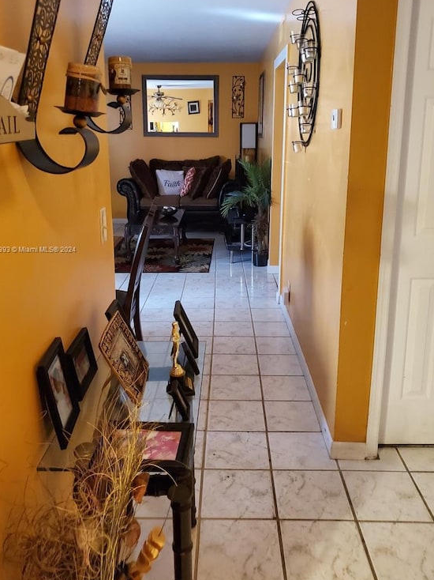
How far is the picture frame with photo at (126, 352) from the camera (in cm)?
152.3
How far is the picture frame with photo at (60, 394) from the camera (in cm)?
123.2
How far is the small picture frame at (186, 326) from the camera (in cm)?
198.3
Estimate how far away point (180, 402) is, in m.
1.539
